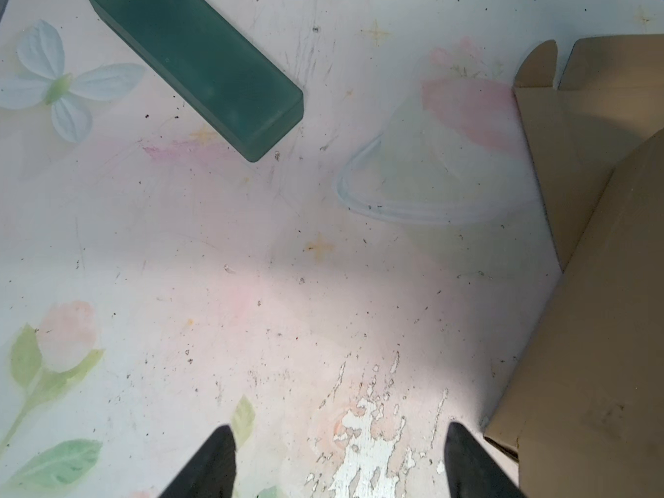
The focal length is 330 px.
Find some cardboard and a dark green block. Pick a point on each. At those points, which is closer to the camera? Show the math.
Cardboard: pixel (626, 86), depth: about 36.0 cm
Dark green block: pixel (246, 98), depth: about 27.2 cm
Depths: 27.2 < 36.0
Closer to the camera: dark green block
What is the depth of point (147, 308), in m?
0.252
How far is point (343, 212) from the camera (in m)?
0.289
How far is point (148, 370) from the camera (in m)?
0.242
